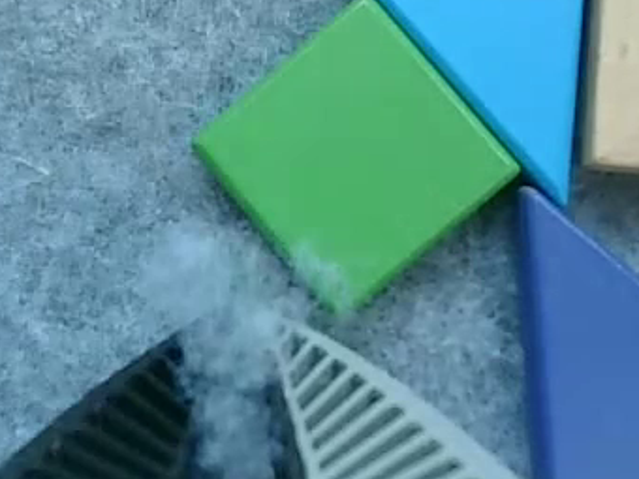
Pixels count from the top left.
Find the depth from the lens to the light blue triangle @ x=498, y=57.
121 mm.
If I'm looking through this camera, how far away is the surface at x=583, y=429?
118 mm.
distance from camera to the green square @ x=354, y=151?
121 mm.
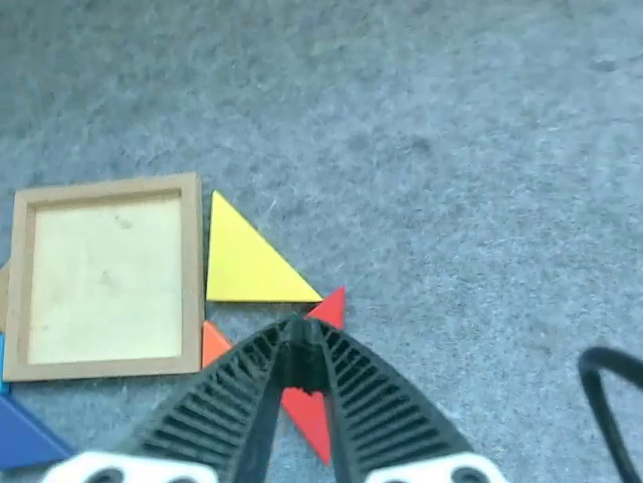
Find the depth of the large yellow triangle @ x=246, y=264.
260 mm.
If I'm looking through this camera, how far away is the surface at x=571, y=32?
275 mm.
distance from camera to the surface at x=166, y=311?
266 mm.
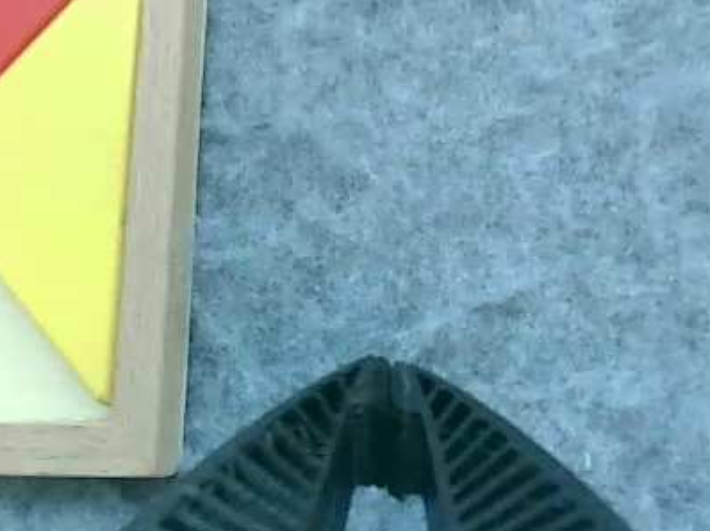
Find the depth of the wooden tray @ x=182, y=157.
159 mm.
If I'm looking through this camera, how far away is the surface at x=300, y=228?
155 mm.
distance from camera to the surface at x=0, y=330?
169 mm.
